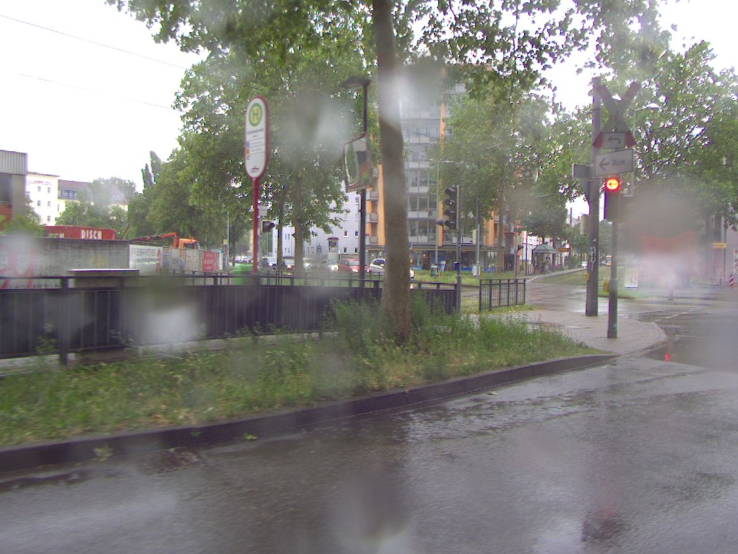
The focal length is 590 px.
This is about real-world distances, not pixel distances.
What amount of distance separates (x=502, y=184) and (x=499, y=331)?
45.4 meters

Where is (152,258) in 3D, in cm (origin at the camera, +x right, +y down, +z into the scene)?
(-920, -76, 2425)

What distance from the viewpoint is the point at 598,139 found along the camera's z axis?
41.8 feet

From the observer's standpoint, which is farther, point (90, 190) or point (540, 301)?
point (90, 190)

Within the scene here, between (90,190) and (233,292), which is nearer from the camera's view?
(233,292)

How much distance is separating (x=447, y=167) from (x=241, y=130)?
5197 cm

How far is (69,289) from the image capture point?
6500mm

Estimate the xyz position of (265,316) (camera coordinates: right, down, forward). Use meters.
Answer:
(-1.55, 0.58, 8.76)

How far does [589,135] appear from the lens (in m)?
12.7

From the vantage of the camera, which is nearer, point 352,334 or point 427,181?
point 352,334

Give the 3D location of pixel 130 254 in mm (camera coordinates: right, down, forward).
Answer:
(-8686, -783, 20597)

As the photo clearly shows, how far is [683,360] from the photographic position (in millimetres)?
9500

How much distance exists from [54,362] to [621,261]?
28057 mm

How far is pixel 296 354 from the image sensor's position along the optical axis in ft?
23.7

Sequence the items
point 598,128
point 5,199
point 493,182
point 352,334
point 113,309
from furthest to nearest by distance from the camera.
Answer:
point 493,182 → point 5,199 → point 598,128 → point 352,334 → point 113,309

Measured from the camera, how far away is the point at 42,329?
18.0 feet

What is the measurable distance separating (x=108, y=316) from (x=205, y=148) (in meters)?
22.8

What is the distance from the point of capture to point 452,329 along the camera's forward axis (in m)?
9.96

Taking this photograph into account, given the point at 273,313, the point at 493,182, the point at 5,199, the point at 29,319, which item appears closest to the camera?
the point at 29,319

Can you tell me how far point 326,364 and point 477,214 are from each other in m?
52.7

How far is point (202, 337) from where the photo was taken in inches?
294

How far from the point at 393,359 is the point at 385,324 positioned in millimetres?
930

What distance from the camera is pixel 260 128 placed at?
847 centimetres
